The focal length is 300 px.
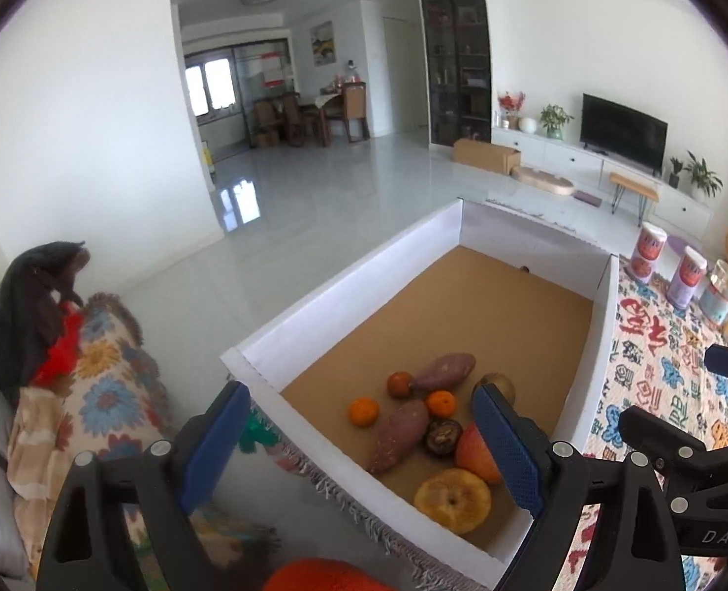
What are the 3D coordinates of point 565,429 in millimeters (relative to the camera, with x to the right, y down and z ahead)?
(189, 124, 218)

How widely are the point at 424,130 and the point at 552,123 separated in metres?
2.576

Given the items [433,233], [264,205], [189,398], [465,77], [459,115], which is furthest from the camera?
[459,115]

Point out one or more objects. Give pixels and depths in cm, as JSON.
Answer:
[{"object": "yellow-orange dimpled citrus", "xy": [451, 500], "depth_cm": 19.7}]

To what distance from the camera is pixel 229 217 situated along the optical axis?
2.214 meters

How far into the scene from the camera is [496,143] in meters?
2.651

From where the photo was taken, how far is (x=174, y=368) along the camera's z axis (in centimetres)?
106.6

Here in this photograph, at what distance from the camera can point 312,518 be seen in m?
0.643

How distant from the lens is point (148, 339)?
1.207 metres

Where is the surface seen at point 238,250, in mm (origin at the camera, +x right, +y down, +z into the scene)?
(-783, -284, 1772)

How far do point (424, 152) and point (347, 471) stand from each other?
3580 millimetres

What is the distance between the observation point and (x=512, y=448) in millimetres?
72

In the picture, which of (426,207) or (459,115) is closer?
(426,207)

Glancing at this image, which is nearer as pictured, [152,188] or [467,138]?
[152,188]

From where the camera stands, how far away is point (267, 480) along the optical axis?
2.399 feet

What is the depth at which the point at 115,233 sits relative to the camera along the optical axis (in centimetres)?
133.7

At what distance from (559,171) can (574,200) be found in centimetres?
44.9

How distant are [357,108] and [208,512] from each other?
4.511 meters
